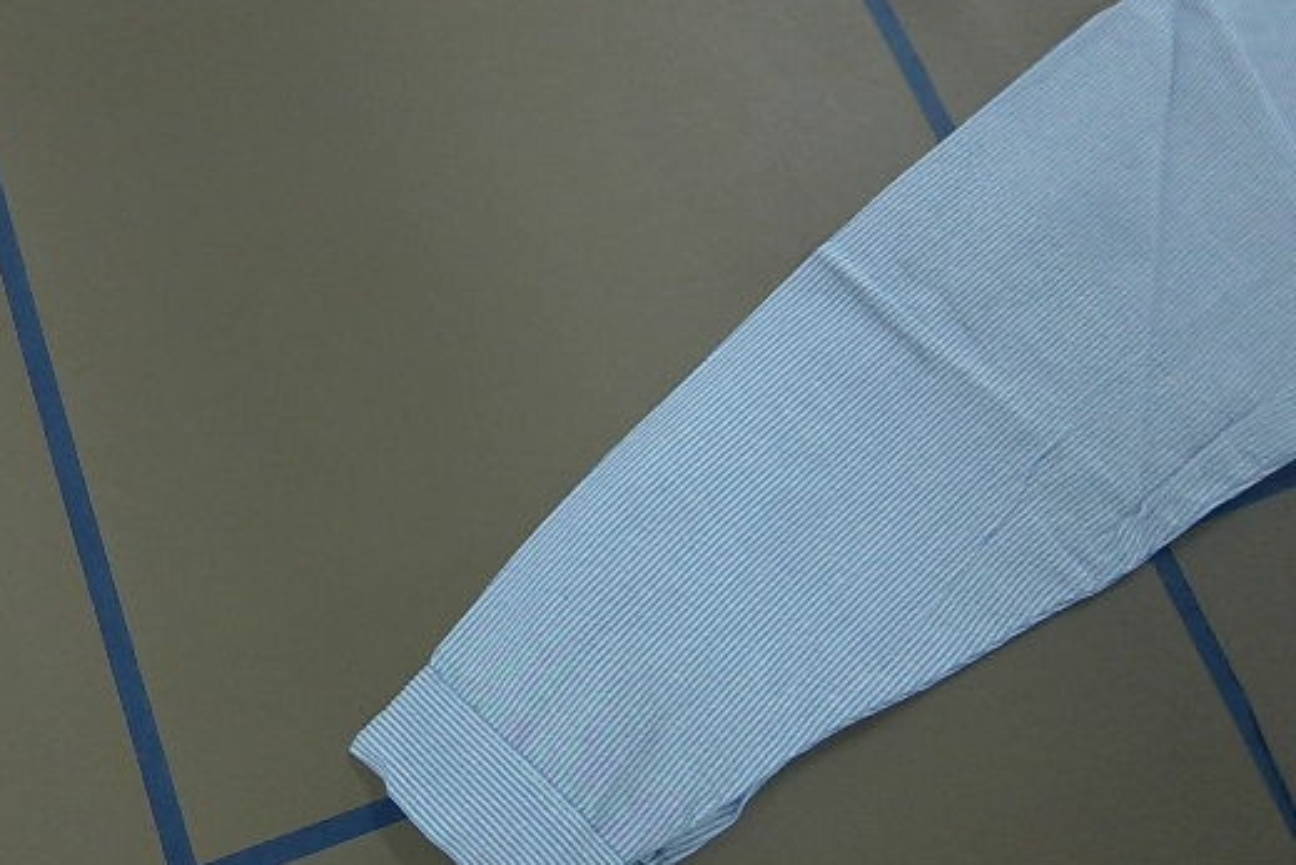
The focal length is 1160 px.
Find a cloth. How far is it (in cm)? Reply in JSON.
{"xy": [1028, 367], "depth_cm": 48.4}
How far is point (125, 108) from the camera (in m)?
0.502
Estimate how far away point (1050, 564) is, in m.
0.462
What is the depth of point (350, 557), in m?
0.455
